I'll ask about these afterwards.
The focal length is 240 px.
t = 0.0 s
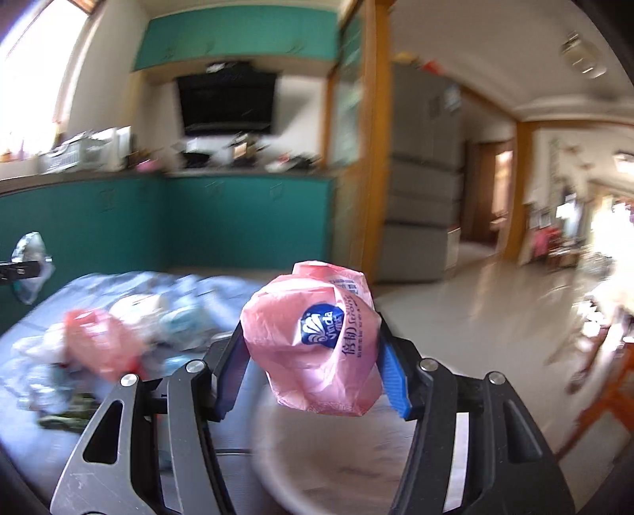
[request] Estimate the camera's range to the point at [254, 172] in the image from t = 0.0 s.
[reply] ~167 cm
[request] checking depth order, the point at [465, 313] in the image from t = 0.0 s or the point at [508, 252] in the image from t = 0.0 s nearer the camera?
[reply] The point at [465, 313] in the image from t = 0.0 s
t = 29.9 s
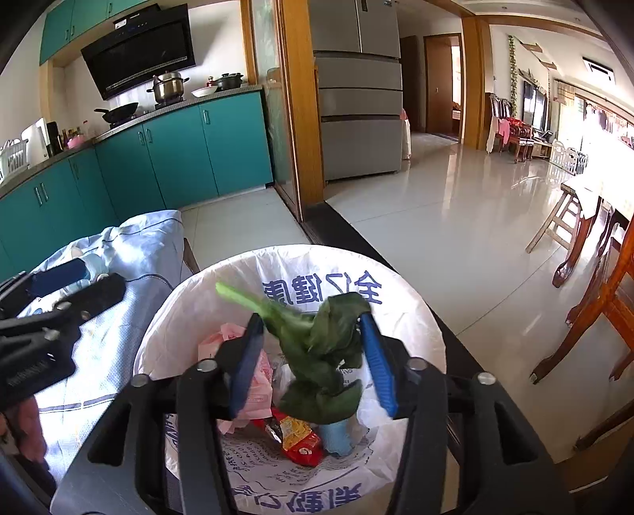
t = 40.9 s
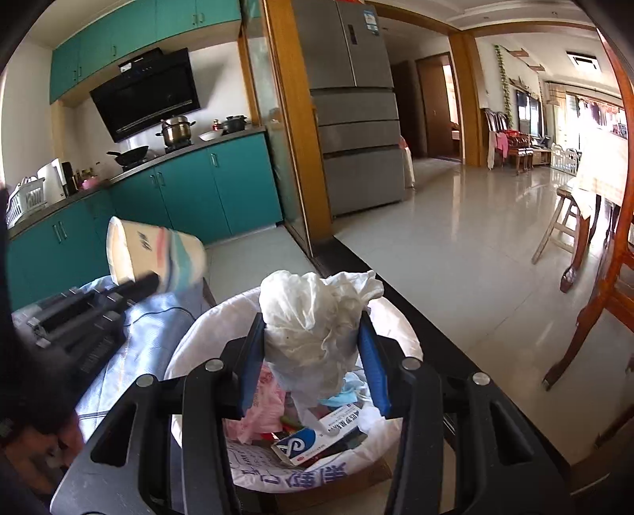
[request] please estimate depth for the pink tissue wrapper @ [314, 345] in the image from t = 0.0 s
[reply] ~10 cm
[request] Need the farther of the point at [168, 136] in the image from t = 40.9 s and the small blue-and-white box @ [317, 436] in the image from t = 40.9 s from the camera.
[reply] The point at [168, 136] in the image from t = 40.9 s
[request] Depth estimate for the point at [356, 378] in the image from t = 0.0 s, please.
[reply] ~9 cm
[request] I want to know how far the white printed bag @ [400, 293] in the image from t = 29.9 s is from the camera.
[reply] ~23 cm
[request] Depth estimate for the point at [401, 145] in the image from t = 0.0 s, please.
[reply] ~160 cm
